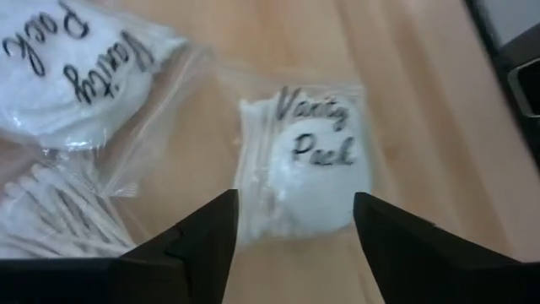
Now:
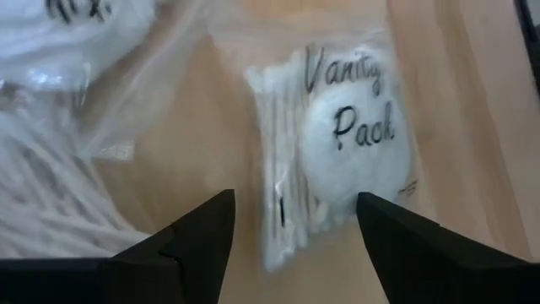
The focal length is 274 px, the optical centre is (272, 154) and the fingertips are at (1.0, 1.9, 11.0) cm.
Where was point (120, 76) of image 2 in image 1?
[129, 132]
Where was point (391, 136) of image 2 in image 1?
[347, 162]
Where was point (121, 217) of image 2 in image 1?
[130, 240]
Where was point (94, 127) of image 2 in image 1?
[110, 174]
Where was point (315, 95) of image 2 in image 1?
[284, 123]
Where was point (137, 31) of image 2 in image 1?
[139, 98]
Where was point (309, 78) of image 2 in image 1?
[280, 110]
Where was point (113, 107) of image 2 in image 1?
[124, 157]
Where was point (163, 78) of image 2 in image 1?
[162, 129]
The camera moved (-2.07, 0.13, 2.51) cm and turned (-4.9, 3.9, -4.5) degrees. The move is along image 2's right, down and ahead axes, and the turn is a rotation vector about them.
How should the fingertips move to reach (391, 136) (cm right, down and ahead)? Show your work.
In image 1: (347, 162)
Lens distortion: small
With the camera's turn undone = (347, 162) rotated by (4.9, -3.9, 4.5) degrees = (327, 144)
Shift in x = 327 − 391 = -64 px
Pixels from centre = 327 − 272 = 55 px
Depth = (focal length × move right − pixels from centre × move ahead) ÷ shift = (274 × (-2.07) − 55 × 2.51) ÷ (-64) = (-567.18 − 138.05) ÷ (-64) = -705.23 ÷ (-64) = 11.0 cm
Right of the camera = (x − centre x) × depth ÷ focal length = (391 − 272) × 11.0 ÷ 274 = 4.8 cm
Down from the camera = (y − centre y) × depth ÷ focal length = (136 − 154) × 11.0 ÷ 274 = -0.7 cm
Offset = (right, down, depth) − fingertips = (4.8, -0.7, 11.0) − (1.0, 1.9, 11.0) = (3.8, -2.6, 0.0) cm
Between the fingers? no
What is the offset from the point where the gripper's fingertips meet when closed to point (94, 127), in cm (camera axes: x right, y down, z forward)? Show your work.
In image 1: (110, 174)
Lens distortion: small
With the camera's turn undone = (110, 174) rotated by (4.9, -3.9, 4.5) degrees = (84, 137)
Shift in x = 84 − 94 = -10 px
Pixels from centre = 84 − 272 = -188 px
Depth = (focal length × move right − pixels from centre × move ahead) ÷ shift = (274 × (-2.07) − (-188) × 2.51) ÷ (-10) = (-567.18 − (-471.88)) ÷ (-10) = -95.3 ÷ (-10) = 9.5 cm
Right of the camera = (x − centre x) × depth ÷ focal length = (94 − 272) × 9.5 ÷ 274 = -6.2 cm
Down from the camera = (y − centre y) × depth ÷ focal length = (127 − 154) × 9.5 ÷ 274 = -0.9 cm
Offset = (right, down, depth) − fingertips = (-6.2, -0.9, 9.5) − (1.0, 1.9, 11.0) = (-7.2, -2.8, -1.5) cm
Between the fingers? no
